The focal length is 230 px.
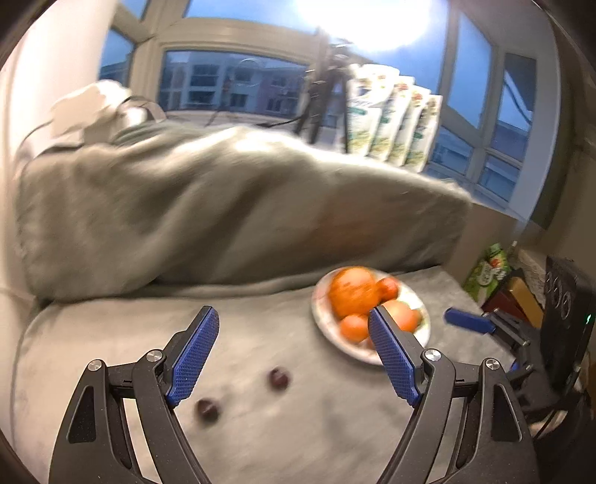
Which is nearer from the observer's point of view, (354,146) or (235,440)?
(235,440)

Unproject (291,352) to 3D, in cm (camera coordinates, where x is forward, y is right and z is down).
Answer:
(25.0, -0.3, 12.3)

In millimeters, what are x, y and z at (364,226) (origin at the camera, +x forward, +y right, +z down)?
(329, 105, -30)

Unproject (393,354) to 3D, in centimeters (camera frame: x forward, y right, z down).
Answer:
(8.3, 4.2, 4.6)

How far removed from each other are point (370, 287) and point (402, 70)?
4.315 feet

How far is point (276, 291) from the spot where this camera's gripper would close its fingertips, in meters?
0.207

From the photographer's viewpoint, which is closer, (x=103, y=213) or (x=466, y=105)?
(x=103, y=213)

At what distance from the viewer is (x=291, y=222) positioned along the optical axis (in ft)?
0.908

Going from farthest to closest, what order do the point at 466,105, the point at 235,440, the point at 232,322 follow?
the point at 466,105
the point at 232,322
the point at 235,440

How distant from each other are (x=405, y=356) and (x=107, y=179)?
276 mm

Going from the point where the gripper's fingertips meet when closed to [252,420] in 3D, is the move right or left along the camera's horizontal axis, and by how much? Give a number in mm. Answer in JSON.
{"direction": "left", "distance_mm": 40}

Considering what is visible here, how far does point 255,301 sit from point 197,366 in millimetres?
221

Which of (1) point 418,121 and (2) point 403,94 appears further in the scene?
(1) point 418,121

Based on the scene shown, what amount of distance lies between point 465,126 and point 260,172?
1.821m

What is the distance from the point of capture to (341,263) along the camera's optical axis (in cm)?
36.8

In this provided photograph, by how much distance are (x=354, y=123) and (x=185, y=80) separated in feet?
2.443

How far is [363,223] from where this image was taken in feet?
1.065

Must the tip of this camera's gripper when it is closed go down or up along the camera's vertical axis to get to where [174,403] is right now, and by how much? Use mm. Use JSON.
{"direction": "down", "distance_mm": 20}

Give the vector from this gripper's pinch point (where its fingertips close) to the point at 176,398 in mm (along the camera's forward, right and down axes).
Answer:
(-70, -42, 19)

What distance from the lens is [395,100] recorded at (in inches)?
16.24

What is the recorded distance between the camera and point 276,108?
88.4 cm

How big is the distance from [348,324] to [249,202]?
0.181m

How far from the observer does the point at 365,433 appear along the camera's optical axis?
170 mm

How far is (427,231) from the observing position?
39.6 cm

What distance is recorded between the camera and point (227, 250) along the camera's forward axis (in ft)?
0.930

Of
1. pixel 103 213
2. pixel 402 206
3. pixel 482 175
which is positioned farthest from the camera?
pixel 482 175

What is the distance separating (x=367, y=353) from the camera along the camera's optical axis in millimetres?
239
